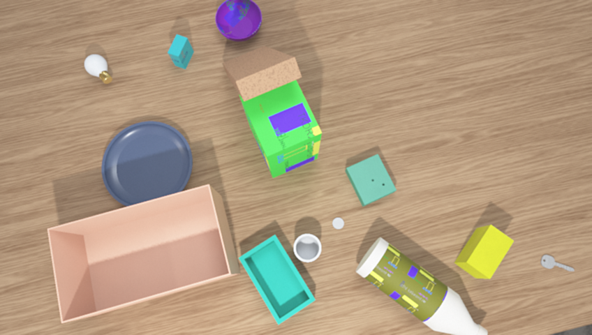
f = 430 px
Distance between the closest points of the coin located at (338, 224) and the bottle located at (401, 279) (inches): 2
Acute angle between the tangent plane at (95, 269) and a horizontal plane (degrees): 0
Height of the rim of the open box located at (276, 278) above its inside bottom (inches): 1
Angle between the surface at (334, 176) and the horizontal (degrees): 0
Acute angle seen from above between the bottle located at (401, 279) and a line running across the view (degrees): 37
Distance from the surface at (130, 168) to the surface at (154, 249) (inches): 6
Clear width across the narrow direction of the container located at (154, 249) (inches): 5
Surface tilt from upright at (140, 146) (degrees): 90
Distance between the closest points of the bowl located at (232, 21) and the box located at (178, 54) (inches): 2
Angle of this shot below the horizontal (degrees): 77
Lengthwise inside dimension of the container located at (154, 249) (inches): 9
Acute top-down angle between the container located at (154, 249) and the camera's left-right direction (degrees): 16
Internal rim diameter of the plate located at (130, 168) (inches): 6
